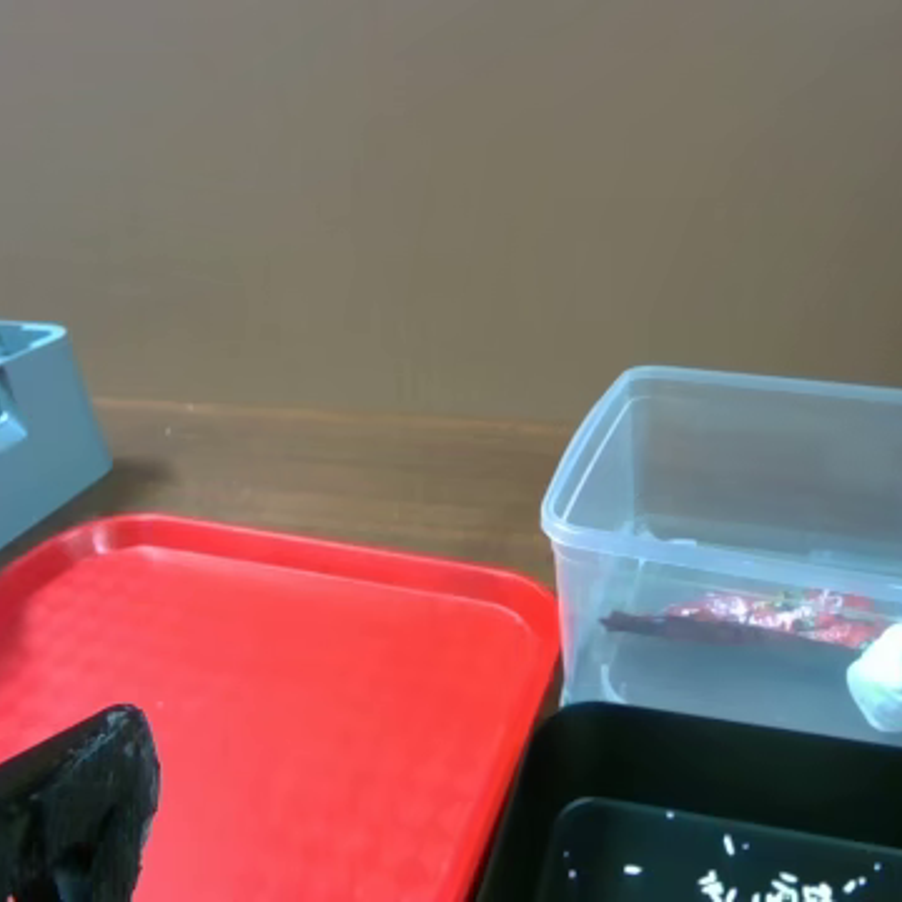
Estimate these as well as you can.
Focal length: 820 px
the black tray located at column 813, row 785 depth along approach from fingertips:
5.7 in
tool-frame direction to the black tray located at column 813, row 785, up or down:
down
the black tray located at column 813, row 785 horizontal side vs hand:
right
